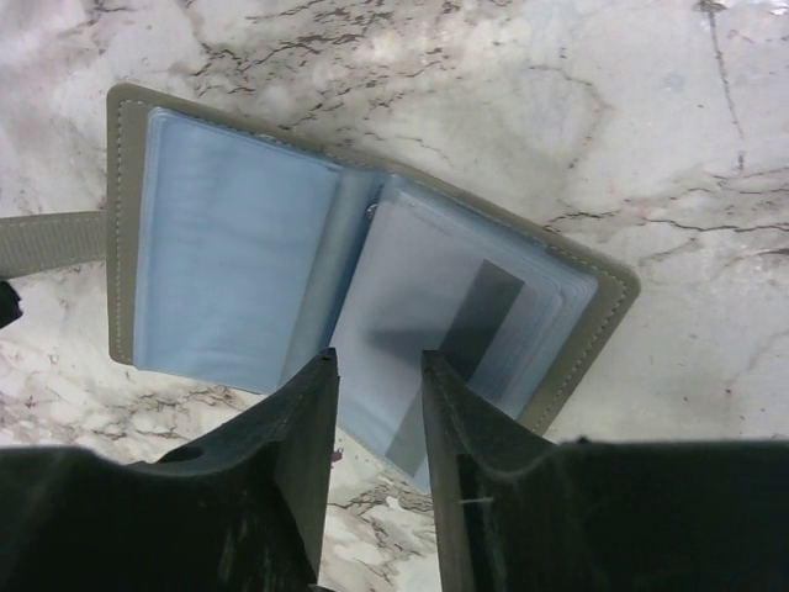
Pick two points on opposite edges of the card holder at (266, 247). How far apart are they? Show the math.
True size ≈ 15.9 cm
Edge pixels: (109, 200), (570, 392)
Size in the image = √((570 - 109)² + (392 - 200)²) = 499 px
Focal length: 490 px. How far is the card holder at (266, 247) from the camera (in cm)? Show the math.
Depth = focal length · true size / size in the image = 490 · 15.9 / 499 = 15.6 cm
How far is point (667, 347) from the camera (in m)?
0.139
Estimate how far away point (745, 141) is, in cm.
11.4
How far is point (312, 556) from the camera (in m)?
0.104
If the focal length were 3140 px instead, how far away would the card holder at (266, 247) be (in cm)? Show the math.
Depth = focal length · true size / size in the image = 3140 · 15.9 / 499 = 100.1 cm
